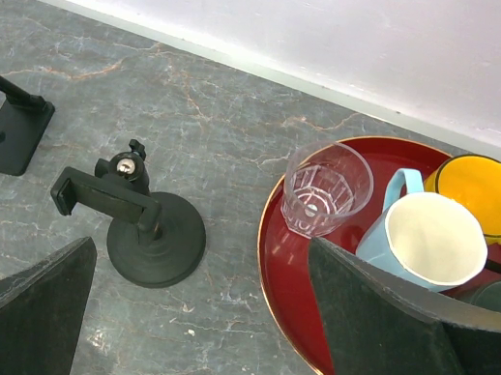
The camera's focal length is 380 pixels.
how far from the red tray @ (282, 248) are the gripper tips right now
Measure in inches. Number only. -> 11.6
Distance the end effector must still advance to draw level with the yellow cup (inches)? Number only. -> 6.8
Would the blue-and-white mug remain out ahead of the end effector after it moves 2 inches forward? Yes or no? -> yes
